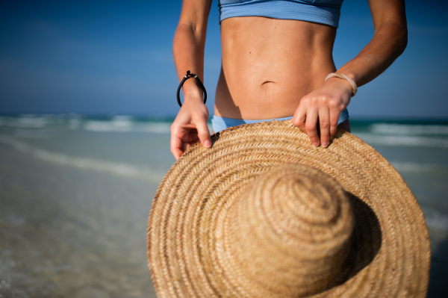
**Given the black beaded bracelet located at column 182, row 84 and the white bracelet located at column 346, row 78, return the one farther from the camera.**
black beaded bracelet

**Roughly how much farther back than the spot at column 334, row 249 is the blue bikini bottom located at column 232, row 122 (centimetres)? Leave out the unit.**
27.2

**What's the camera depth reading for the spot at column 260, row 81 (centimetres)? Leave out the unit.**
67.6

